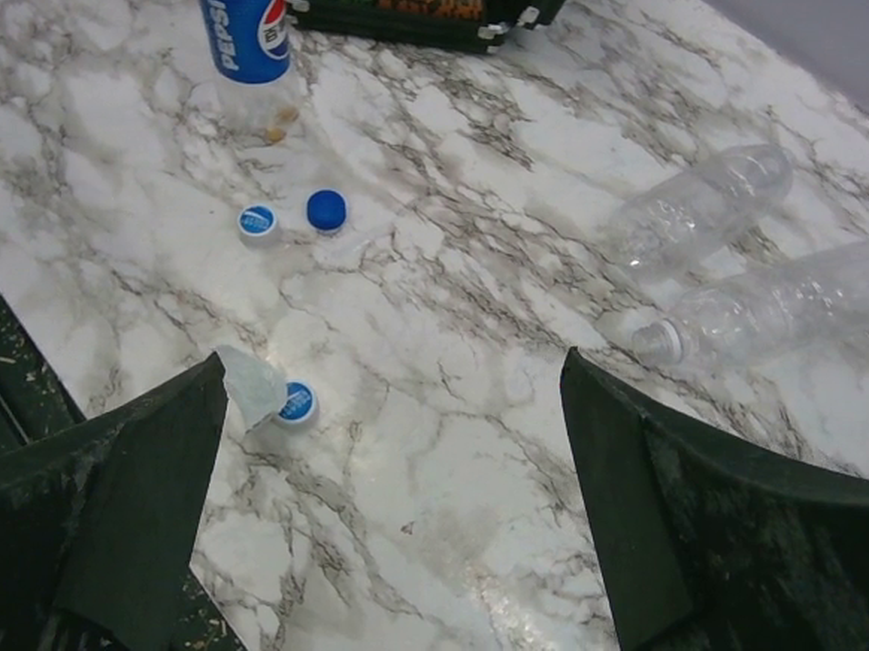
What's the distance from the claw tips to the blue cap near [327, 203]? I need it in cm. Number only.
31.3
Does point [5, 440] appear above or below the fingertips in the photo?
below
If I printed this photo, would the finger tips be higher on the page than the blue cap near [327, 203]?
no
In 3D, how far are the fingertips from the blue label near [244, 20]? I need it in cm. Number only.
31.7
